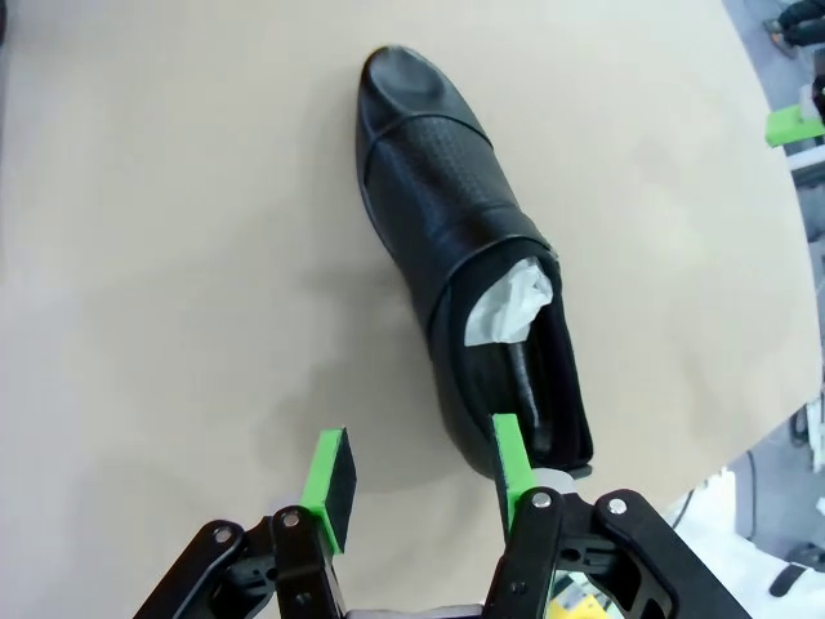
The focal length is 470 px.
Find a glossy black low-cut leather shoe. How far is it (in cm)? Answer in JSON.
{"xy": [454, 228], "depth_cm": 21.7}
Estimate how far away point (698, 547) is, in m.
0.439
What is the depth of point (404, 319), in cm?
29.0
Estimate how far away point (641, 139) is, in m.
0.337
